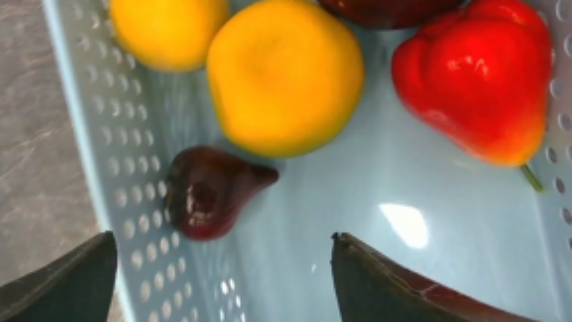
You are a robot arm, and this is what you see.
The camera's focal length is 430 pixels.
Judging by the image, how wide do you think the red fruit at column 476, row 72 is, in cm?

6.3cm

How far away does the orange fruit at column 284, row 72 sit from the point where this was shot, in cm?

18.7cm

